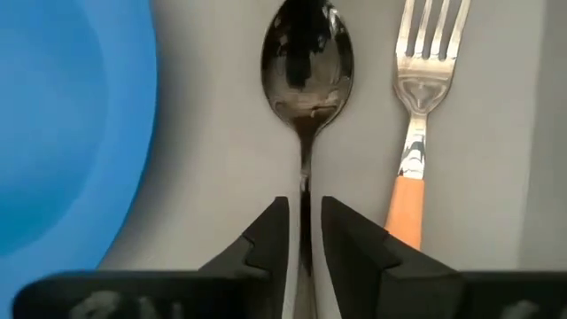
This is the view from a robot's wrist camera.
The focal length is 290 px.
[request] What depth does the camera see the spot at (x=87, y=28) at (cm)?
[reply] 13.7 centimeters
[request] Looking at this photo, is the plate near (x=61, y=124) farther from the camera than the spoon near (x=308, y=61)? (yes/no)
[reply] yes
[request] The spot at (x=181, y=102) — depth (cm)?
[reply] 13.5 centimeters
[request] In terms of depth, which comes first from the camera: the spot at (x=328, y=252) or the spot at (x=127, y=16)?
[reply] the spot at (x=328, y=252)
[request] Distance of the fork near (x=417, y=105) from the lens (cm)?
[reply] 11.5 centimeters
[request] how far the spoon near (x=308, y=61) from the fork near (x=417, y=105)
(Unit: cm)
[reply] 4.7 centimeters
